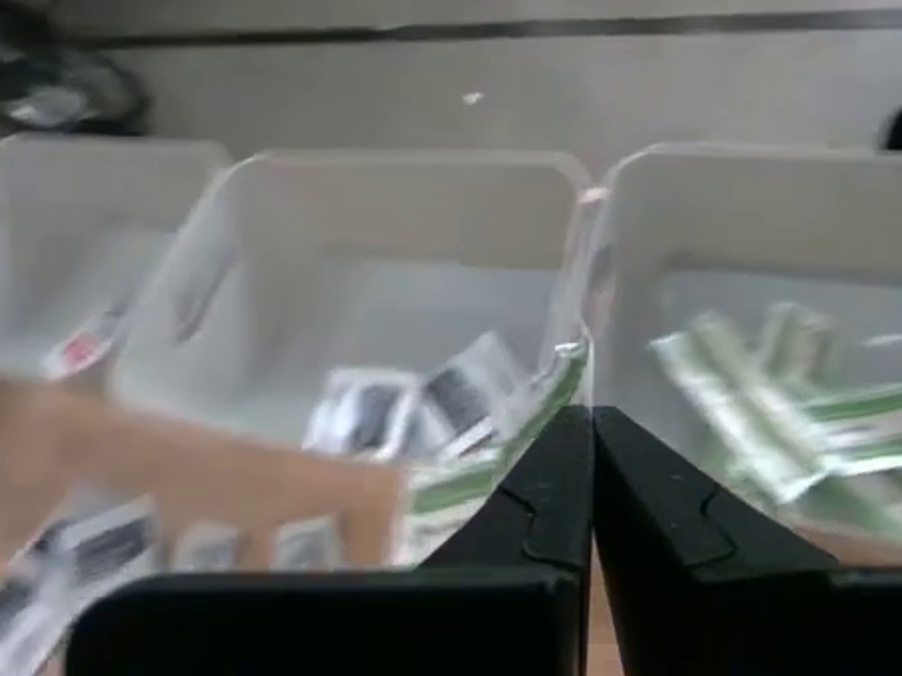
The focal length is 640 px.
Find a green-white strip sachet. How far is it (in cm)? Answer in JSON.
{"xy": [786, 466], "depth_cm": 24.6}
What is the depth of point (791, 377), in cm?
27.2
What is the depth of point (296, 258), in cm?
36.8
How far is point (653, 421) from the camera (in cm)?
28.4
